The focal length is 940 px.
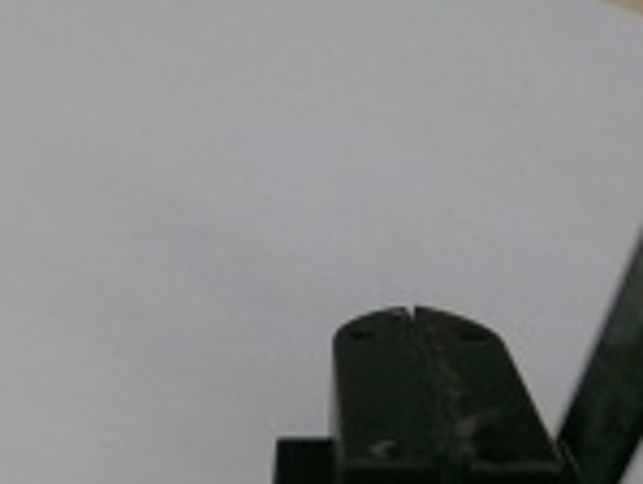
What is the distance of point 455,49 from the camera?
0.269m

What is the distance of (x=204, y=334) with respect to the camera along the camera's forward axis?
21.3 cm

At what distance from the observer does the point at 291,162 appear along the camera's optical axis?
24.5 centimetres

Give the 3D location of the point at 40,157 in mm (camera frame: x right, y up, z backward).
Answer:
(-73, 22, -246)

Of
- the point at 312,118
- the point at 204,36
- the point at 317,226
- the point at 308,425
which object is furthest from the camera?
the point at 204,36

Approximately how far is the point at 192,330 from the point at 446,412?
0.440 feet

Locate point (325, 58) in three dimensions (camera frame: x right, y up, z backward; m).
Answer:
(0.001, 0.051, -0.268)

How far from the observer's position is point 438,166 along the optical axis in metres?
0.244

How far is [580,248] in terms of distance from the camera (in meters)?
0.228

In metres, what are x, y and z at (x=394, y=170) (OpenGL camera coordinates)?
(0.019, 0.018, -0.243)

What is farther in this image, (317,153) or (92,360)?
(317,153)

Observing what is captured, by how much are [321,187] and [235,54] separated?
55 mm

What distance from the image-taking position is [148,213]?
23.5cm

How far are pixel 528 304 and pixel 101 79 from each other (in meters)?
0.133

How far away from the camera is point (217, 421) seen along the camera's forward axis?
7.85 inches

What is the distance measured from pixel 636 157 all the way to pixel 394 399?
176mm

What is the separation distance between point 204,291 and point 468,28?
114 millimetres

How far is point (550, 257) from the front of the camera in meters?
0.226

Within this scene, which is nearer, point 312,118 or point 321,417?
point 321,417

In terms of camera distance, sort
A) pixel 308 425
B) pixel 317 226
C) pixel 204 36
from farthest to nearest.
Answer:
1. pixel 204 36
2. pixel 317 226
3. pixel 308 425

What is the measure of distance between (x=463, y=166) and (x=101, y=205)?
0.093 meters

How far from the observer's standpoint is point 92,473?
0.192 metres
